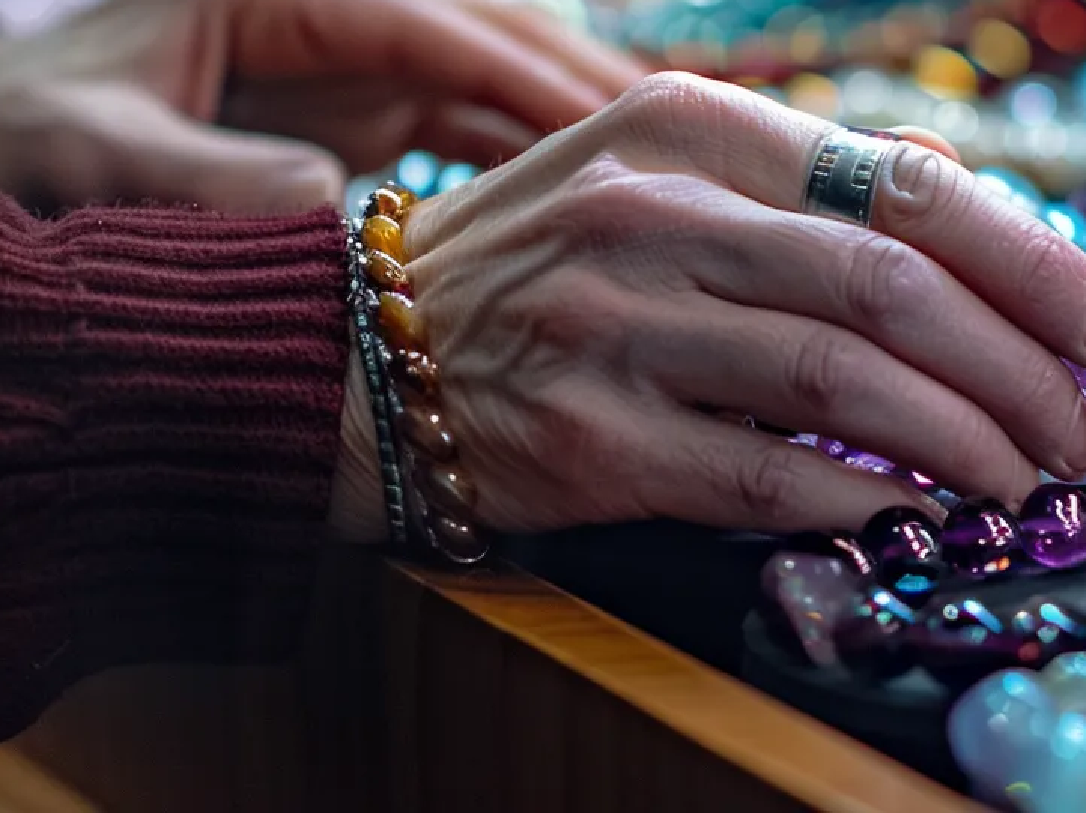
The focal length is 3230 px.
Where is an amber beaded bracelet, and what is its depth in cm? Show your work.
Position in the image: (406, 391)
Edge pixels: (366, 200), (447, 558)
Apparent size = √((447 − 366)² + (558 − 200)²) = 367 px
Physical size ≈ 6.3 cm
Distance = focal length × physical size / apparent size = 3230 × 6.3 / 367 = 55.4 cm
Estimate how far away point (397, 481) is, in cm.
55.1
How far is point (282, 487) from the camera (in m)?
0.55
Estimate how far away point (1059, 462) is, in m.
0.55
